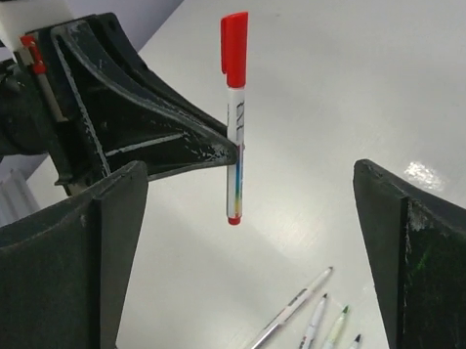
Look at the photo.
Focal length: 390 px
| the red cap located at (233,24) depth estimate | 193 millimeters |
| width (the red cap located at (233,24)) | 13 millimeters |
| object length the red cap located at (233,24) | 39 millimeters |
